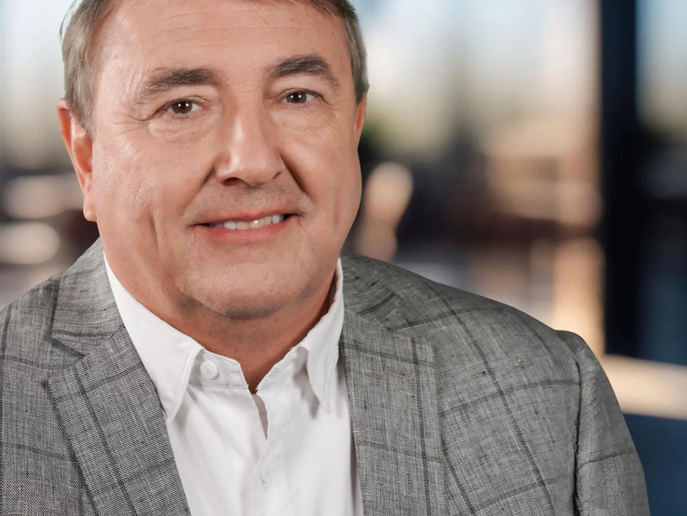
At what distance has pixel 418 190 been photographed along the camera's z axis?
6.61 metres

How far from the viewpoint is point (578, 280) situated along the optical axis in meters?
6.56

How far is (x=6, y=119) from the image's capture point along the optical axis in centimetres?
653

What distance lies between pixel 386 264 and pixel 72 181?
17.0 ft

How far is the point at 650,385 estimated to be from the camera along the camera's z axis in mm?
5580

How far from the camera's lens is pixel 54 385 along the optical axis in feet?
3.92

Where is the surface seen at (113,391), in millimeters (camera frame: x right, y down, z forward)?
(-293, 169, 1209)

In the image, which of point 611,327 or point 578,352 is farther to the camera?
point 611,327

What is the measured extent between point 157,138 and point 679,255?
604cm

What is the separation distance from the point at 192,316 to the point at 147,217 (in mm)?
142

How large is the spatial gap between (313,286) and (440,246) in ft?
18.2

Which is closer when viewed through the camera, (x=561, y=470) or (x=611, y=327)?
(x=561, y=470)

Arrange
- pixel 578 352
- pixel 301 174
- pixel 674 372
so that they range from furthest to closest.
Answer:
pixel 674 372 > pixel 578 352 > pixel 301 174

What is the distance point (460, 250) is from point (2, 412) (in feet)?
18.8

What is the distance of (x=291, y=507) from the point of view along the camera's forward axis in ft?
4.10

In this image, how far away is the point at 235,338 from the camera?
4.12ft

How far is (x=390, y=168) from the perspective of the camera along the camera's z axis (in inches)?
258

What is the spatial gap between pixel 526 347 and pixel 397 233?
525 centimetres

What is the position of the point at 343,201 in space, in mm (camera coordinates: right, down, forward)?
(-1, -74, 1247)

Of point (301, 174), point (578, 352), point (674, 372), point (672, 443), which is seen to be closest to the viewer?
point (301, 174)

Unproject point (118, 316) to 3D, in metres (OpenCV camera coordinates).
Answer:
(-0.30, 0.08, 1.28)

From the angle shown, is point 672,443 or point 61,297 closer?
point 61,297

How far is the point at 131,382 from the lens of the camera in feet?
3.99
